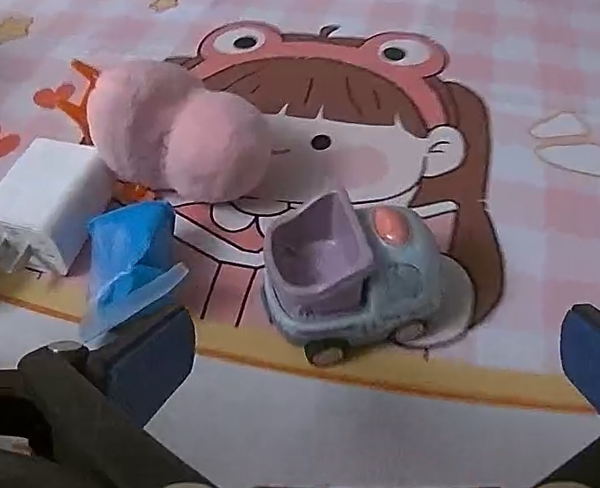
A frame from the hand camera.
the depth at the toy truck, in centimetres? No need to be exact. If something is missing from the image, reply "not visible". 19cm
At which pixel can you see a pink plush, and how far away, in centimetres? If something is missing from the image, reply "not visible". (179, 136), 24cm
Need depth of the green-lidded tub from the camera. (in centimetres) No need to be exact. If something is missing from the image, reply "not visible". not visible
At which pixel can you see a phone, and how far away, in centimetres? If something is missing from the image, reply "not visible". not visible
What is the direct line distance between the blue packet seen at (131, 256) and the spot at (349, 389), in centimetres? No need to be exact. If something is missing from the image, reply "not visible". 9cm
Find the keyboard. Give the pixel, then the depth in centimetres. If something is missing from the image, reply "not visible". not visible
